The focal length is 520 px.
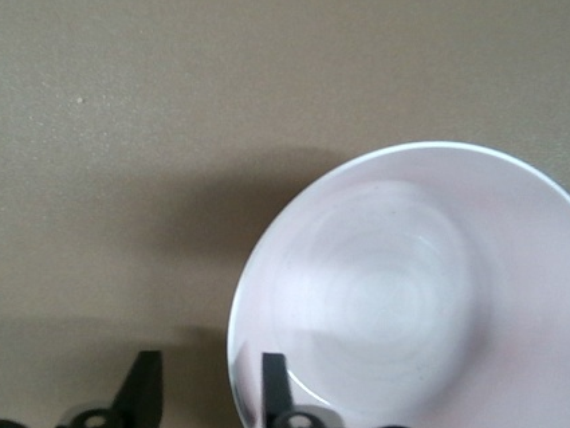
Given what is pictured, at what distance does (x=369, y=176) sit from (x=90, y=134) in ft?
0.320

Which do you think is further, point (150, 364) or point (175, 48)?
point (175, 48)

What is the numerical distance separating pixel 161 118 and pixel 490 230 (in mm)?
121

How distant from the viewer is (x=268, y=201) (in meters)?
0.190

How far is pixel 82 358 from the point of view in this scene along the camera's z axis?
18.3 cm

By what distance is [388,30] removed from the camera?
7.55 inches

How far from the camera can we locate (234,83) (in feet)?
0.607

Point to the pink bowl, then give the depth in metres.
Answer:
(427, 317), 0.198 metres

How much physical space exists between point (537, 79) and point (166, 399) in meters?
0.182

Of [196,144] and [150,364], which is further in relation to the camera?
[196,144]

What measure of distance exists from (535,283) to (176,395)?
5.17 inches

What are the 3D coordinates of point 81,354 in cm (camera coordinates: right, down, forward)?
(-7.4, 5.1, 18.3)

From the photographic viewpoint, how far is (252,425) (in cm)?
14.1

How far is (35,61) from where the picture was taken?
174 mm

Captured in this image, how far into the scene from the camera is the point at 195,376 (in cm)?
19.0

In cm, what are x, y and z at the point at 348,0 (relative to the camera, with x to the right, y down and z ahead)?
(2.3, -7.7, 18.9)

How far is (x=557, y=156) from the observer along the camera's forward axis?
0.672 ft

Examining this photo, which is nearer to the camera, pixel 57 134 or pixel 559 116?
pixel 57 134
